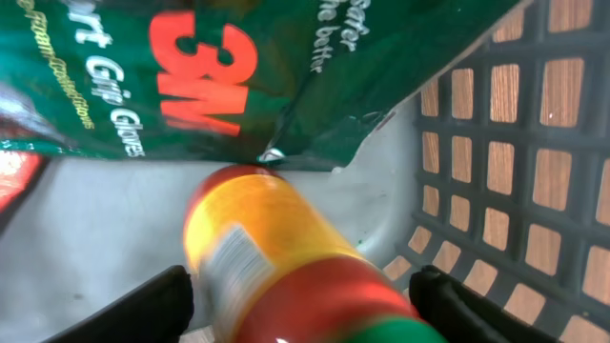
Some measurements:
The distance from the camera to the green packet at (191, 77) is 97 millimeters.
The distance from the camera to the point at (328, 191) is 203 millimeters.
The distance from the camera to the point at (548, 170) is 127 millimeters.
